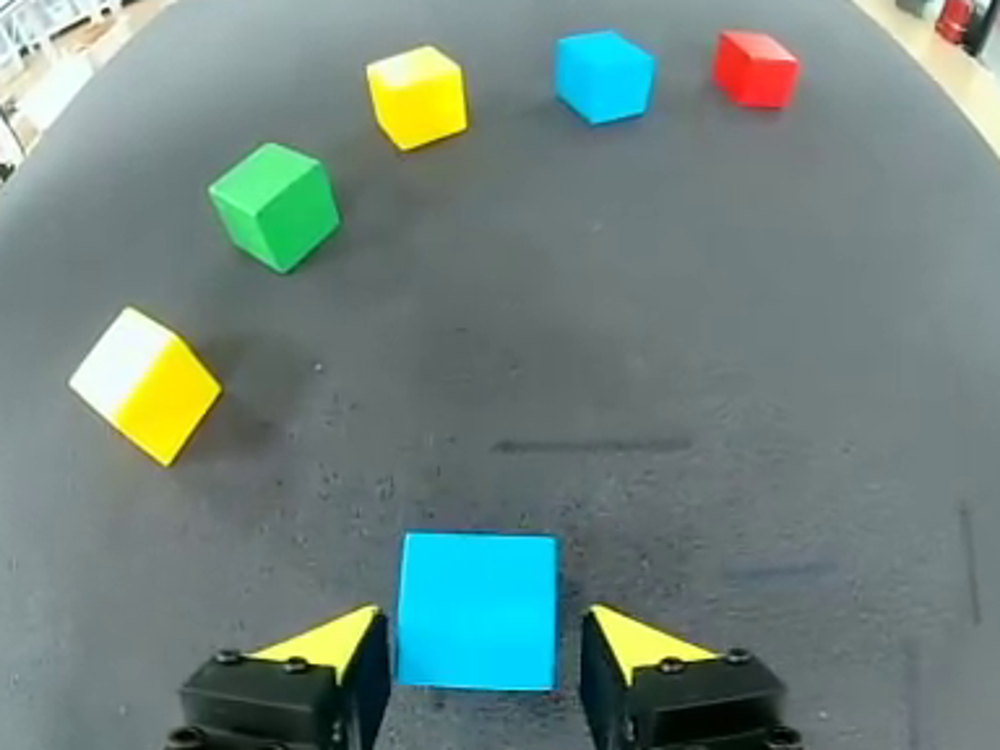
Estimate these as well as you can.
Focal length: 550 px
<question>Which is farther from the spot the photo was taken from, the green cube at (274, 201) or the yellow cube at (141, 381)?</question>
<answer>the green cube</answer>
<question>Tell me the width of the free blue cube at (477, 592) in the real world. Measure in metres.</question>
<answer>0.030 metres</answer>
